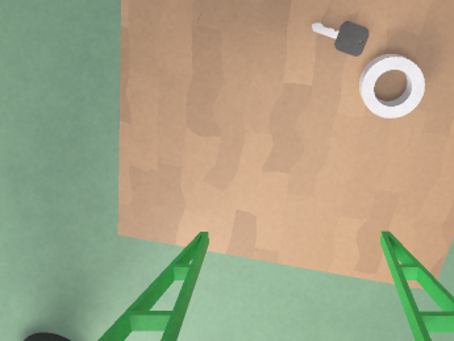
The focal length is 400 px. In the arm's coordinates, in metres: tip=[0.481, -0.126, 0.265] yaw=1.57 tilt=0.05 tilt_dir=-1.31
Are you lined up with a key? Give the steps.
Key: at (346, 37)
Going straight down, the gripper lands at: (303, 105)
Error right in the picture ~ 0.037 m
Error up in the picture ~ 0.060 m
Picture right, in the arm's axes = (cos(yaw), sin(yaw)) = (cos(1.57), sin(1.57)) = (0.001, 1.000)
Picture up, in the arm's axes = (-sin(yaw), cos(yaw)) = (-1.000, 0.001)
Move = error right * picture right + error up * picture up = 0.037 * (0.001, 1.000) + 0.060 * (-1.000, 0.001) = (-0.060, 0.037) m
Target = tip + move = (0.481, -0.126) + (-0.060, 0.037) = (0.421, -0.089) m
Distance to move = sqrt((-0.060)**2 + 0.037**2) = 0.070 m
Lined up (within 0.02 m)? 0.070 >= 0.02, so no
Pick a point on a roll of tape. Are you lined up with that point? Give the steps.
Roll of tape: at (404, 99)
Going straight down, the gripper lands at: (303, 105)
Error right in the picture ~ 0.088 m
Error up in the picture ~ 0.009 m
Picture right, in the arm's axes = (cos(yaw), sin(yaw)) = (cos(1.57), sin(1.57)) = (0.001, 1.000)
Picture up, in the arm's axes = (-sin(yaw), cos(yaw)) = (-1.000, 0.001)
Move = error right * picture right + error up * picture up = 0.088 * (0.001, 1.000) + 0.009 * (-1.000, 0.001) = (-0.009, 0.088) m
Target = tip + move = (0.481, -0.126) + (-0.009, 0.088) = (0.472, -0.038) m
Distance to move = sqrt((-0.009)**2 + 0.088**2) = 0.088 m
Lined up (within 0.02 m)? 0.088 >= 0.02, so no
